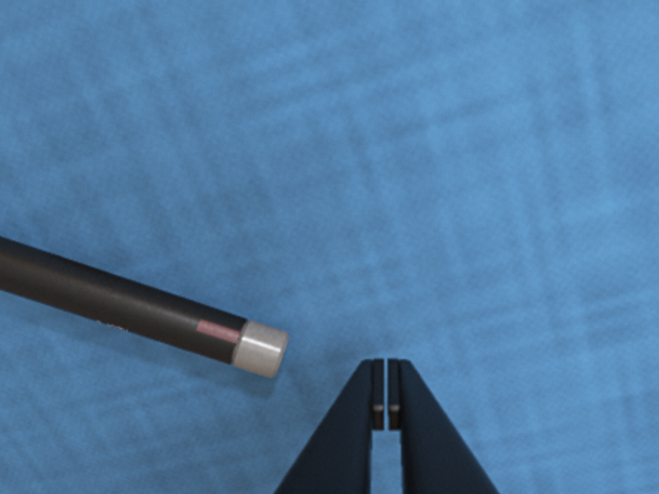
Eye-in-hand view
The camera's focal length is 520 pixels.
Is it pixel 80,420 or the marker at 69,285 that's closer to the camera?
The marker at 69,285.
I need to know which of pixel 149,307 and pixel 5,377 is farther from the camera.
Pixel 5,377.
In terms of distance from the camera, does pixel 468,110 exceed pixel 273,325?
No.
